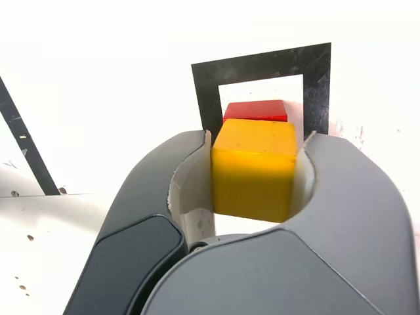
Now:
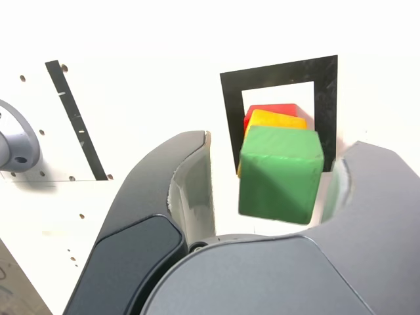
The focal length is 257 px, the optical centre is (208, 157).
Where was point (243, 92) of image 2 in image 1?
[220, 87]
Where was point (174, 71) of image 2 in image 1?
[136, 62]
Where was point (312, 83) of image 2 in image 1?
[300, 76]
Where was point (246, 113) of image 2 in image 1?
[224, 113]
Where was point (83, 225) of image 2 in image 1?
[33, 248]
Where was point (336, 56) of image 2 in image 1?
[329, 44]
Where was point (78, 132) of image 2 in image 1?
[18, 137]
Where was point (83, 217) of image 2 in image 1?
[32, 239]
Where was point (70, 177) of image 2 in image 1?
[12, 192]
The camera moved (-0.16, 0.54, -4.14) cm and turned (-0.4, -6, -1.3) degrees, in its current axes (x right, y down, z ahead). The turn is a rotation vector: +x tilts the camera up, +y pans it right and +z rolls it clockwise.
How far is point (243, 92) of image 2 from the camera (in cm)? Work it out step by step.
Match in image 1: (220, 87)
Lens distortion: small
Corrected for the turn = (220, 87) rotated by (0.4, 6, 1.3) degrees = (249, 85)
Disparity in y = 85 - 92 = -7 px, too small to triangulate
Depth ≈ 23.2 cm
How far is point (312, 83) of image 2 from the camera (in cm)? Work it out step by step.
Match in image 1: (300, 76)
Lens distortion: small
Corrected for the turn = (300, 76) rotated by (0.4, 6, 1.3) degrees = (334, 73)
Disparity in x = 334 - 312 = 22 px
Pixels from centre = 334 - 208 = 126 px
Depth = (focal length · move right - pixels from centre · move ahead) / disparity = (257 · (-0.16) - 126 · (-4.14)) / 22 = (-41.12 - (-521.64)) / 22 = 480.52 / 22 = 21.8 cm
